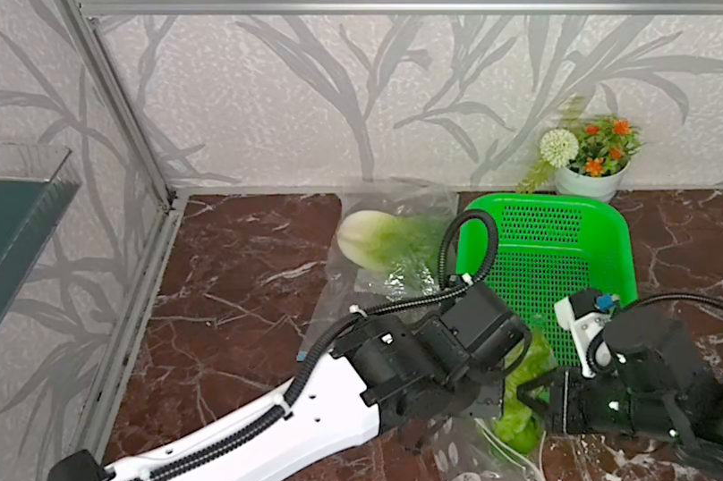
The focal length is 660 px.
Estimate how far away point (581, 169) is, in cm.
111.4
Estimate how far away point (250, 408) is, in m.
0.47
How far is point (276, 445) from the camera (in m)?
0.46
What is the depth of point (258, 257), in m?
1.13
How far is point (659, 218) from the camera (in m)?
1.19
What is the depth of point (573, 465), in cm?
89.9
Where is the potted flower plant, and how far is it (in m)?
(589, 160), 1.101 m
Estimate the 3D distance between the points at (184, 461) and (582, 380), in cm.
37.6
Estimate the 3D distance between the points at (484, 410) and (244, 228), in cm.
70.1
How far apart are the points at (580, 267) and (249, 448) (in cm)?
76.5
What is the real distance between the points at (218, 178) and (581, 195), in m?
0.68
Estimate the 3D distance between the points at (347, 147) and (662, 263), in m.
0.59
